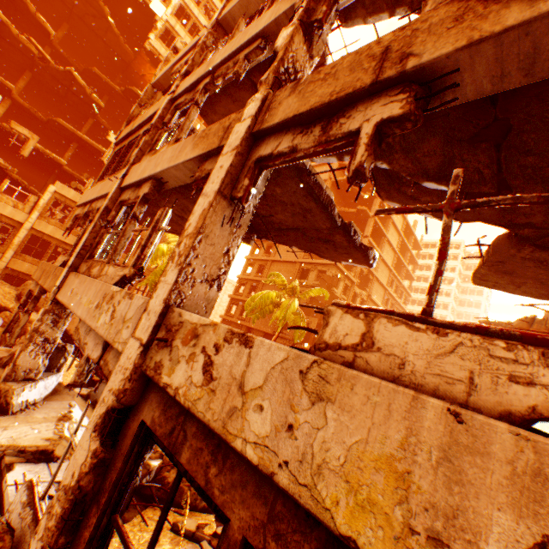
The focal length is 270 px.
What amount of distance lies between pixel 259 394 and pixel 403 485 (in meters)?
0.89

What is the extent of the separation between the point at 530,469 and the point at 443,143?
304 cm

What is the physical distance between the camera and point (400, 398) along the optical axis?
126 centimetres

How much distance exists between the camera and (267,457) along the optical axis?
153 cm

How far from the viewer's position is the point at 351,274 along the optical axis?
3334 cm

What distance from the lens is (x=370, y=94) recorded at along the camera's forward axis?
2457 millimetres

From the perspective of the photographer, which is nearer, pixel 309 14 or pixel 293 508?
pixel 293 508

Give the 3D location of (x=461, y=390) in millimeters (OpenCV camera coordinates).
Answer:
(827, 513, 1211)

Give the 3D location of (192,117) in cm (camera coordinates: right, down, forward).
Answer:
(-190, -363, 637)

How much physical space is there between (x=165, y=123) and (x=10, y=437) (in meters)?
7.55

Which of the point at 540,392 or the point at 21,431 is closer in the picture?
the point at 540,392

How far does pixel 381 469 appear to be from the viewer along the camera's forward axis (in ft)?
3.91

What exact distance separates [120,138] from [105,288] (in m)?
9.13

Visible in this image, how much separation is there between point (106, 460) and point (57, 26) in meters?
38.4

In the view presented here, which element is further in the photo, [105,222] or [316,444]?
[105,222]

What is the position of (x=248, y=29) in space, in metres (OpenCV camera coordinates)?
(-0.55, -5.14, 5.77)

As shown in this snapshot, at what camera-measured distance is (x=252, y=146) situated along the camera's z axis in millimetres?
3506

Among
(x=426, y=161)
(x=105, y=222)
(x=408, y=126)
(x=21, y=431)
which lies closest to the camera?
(x=408, y=126)

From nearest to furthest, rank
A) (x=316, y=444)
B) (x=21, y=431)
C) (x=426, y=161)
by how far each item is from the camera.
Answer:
(x=316, y=444)
(x=426, y=161)
(x=21, y=431)

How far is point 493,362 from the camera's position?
1.18m

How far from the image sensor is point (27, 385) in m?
5.76

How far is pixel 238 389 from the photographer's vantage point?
6.12 feet

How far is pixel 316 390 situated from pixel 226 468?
89cm
